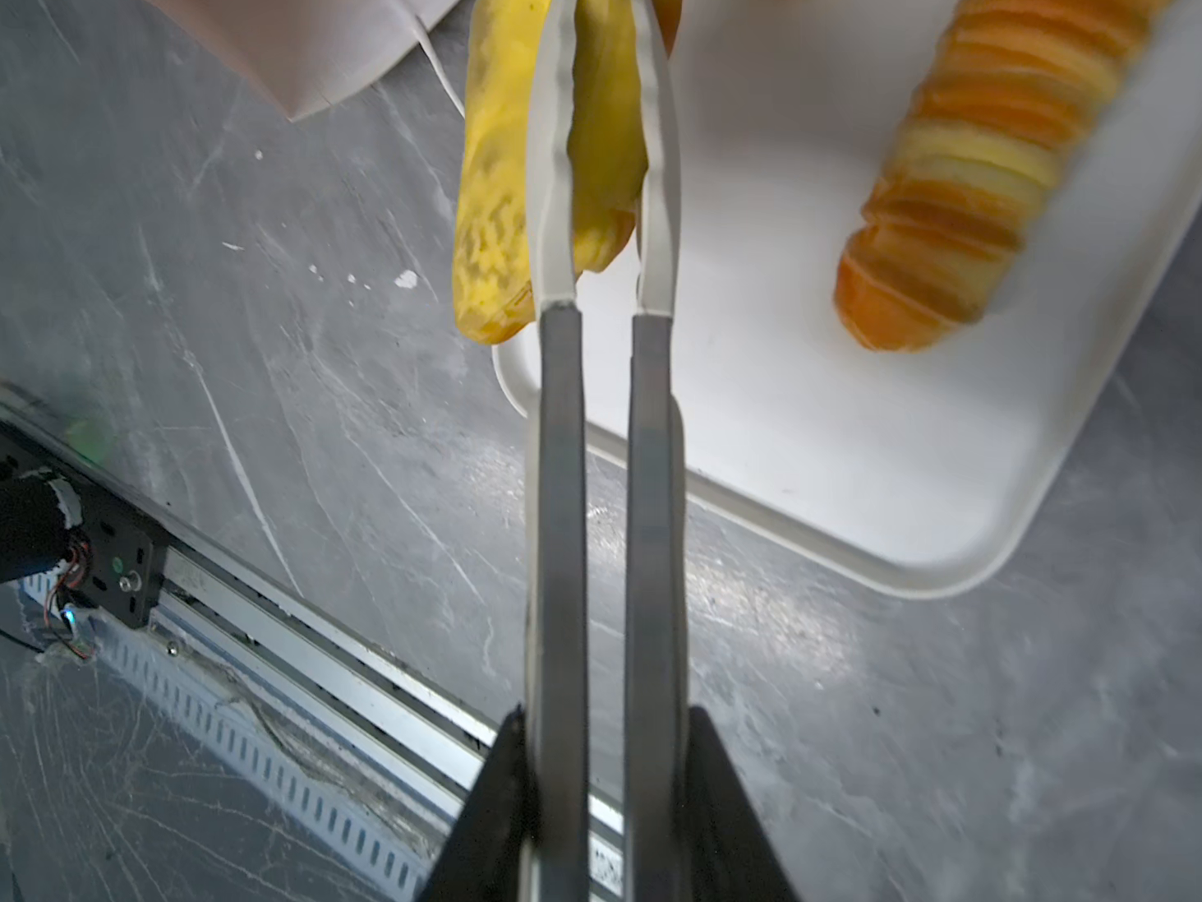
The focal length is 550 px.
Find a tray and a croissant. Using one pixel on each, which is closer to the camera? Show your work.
Tray: pixel (889, 462), depth ≈ 21.6 cm
Croissant: pixel (1059, 10), depth ≈ 15.9 cm
Depths: 15.9 < 21.6
Closer to the camera: croissant
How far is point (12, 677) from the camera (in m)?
0.442
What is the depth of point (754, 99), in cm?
21.9
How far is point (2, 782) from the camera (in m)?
0.461
